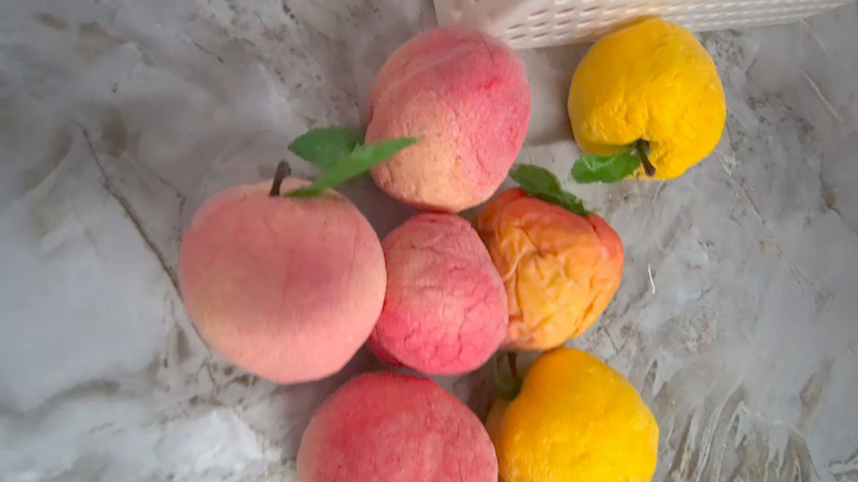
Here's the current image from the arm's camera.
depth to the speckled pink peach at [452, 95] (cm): 16.9
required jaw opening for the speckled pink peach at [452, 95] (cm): 6.0
